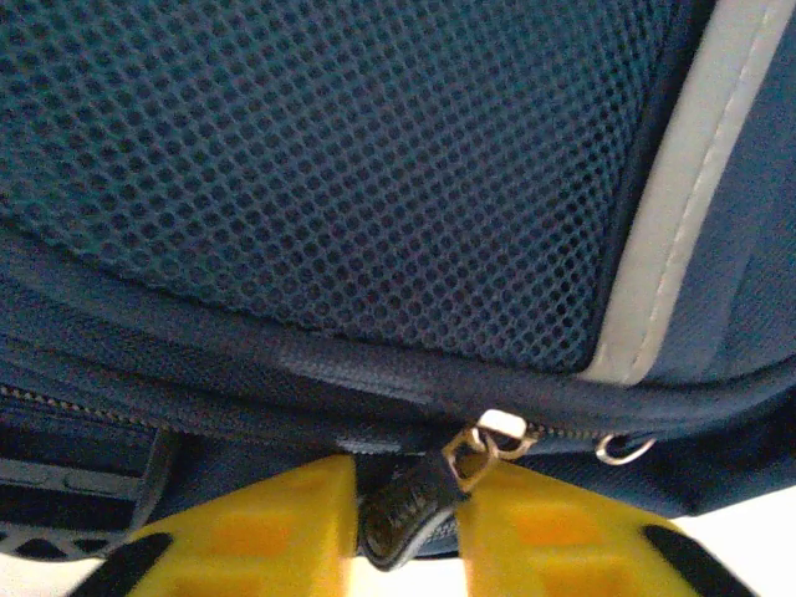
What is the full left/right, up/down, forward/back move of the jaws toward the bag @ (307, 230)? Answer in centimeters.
left: 1.6; up: 4.8; forward: 0.6

